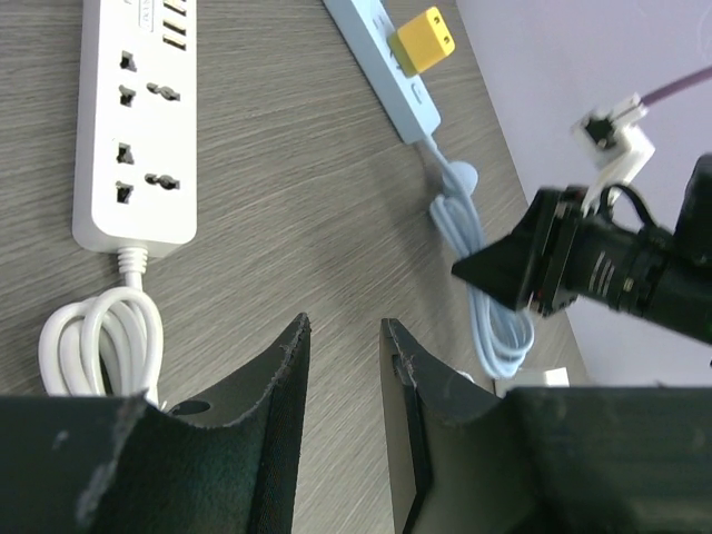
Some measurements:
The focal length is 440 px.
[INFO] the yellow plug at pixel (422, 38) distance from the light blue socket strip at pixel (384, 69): 42 mm
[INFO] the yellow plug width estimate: 51 mm
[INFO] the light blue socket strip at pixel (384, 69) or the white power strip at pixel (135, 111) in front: the white power strip
